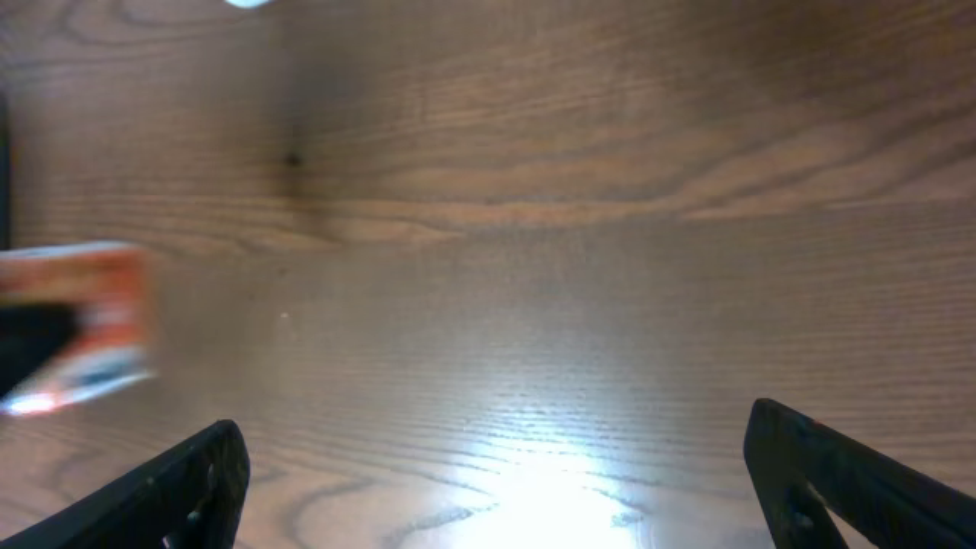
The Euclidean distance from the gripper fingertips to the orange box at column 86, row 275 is twenty-four centimetres.
